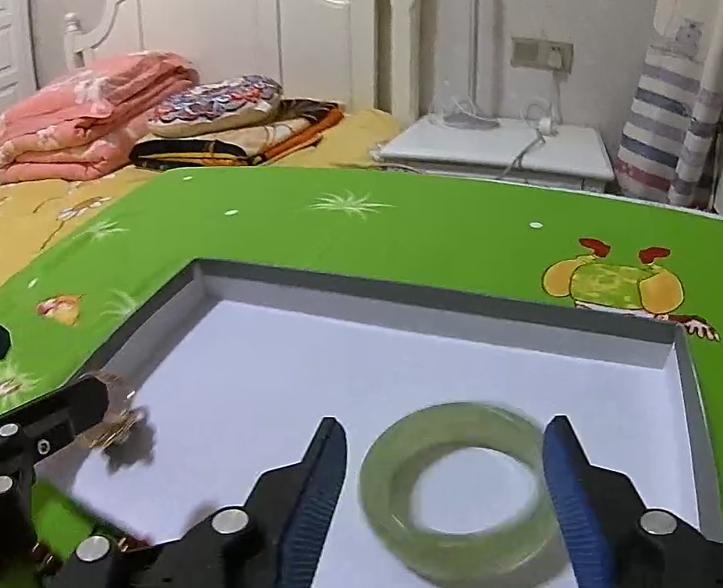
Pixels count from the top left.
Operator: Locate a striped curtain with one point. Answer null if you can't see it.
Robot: (715, 32)
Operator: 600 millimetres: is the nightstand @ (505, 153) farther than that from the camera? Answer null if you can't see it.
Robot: yes
